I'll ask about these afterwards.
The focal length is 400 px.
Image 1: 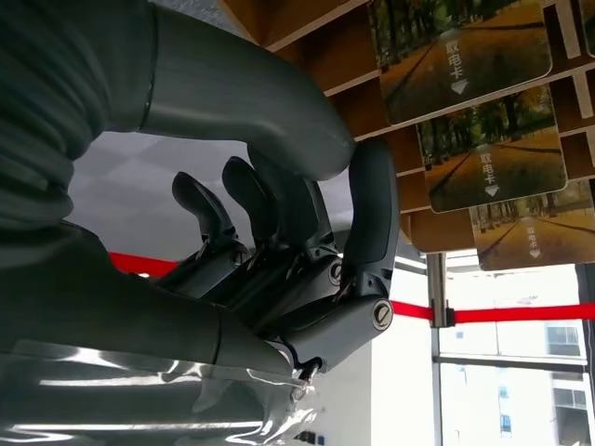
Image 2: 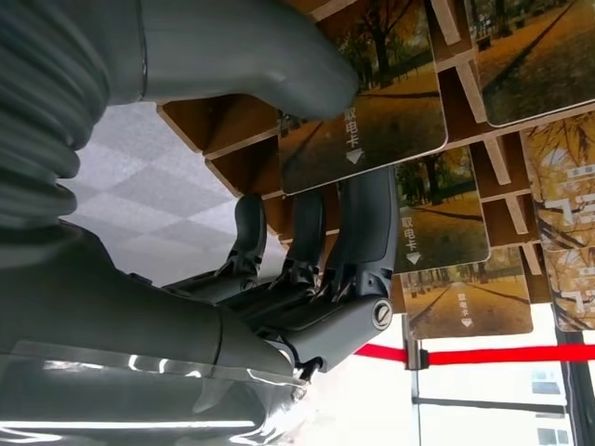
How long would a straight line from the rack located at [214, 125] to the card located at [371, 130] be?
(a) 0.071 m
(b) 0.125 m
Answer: (a)
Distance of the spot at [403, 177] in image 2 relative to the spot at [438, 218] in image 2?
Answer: 0.021 m.
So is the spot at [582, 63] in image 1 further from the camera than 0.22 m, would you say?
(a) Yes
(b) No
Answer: (b)
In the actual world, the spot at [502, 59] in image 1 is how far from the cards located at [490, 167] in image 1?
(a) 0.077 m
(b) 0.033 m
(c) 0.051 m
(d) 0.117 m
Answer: (c)
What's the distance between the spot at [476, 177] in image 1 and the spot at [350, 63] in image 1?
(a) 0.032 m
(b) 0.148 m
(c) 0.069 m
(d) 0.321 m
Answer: (c)
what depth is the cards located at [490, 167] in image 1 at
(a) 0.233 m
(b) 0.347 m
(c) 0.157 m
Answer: (c)
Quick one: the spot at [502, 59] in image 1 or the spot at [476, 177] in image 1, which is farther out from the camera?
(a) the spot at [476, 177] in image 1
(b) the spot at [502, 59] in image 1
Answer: (a)
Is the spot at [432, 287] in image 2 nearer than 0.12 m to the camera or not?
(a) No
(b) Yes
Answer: (a)
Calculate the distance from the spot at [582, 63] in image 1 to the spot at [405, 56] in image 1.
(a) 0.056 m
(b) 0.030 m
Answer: (a)
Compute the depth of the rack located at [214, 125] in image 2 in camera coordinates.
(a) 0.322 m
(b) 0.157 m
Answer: (b)
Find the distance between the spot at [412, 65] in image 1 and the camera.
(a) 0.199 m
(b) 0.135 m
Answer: (b)
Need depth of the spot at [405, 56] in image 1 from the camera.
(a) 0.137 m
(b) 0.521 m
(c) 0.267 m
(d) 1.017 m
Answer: (a)
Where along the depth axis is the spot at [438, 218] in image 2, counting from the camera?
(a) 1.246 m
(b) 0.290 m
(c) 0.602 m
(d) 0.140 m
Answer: (d)
